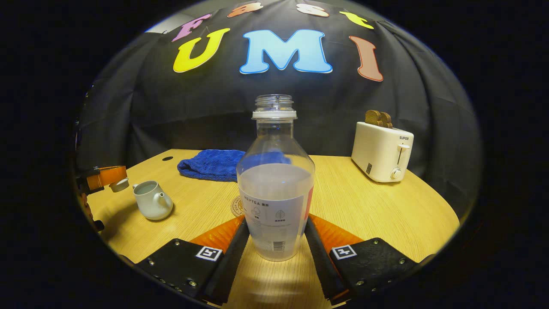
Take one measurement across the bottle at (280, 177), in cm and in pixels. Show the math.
Actual span ~ 5.4 cm
Edges: (237, 174), (313, 180)
Span in pixels = sqrt((313 - 237)**2 + (180 - 174)**2) = 76 px
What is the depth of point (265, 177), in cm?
8.5
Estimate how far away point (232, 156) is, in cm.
42.1
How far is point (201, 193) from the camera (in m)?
0.287
